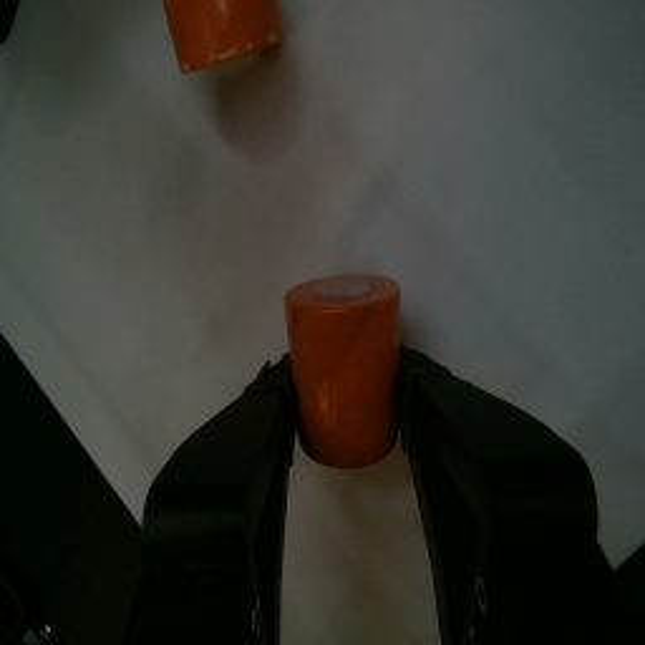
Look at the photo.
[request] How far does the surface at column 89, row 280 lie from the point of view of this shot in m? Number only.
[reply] 0.20
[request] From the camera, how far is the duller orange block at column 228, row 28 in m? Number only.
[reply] 0.13
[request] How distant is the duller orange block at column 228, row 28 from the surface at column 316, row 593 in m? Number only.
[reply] 0.17
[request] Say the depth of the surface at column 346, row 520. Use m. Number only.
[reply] 0.17
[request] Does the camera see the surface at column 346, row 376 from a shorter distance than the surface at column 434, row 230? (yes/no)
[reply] Yes.
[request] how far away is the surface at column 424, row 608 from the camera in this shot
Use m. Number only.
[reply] 0.16
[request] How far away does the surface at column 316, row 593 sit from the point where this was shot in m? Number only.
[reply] 0.18
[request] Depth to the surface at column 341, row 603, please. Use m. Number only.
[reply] 0.17
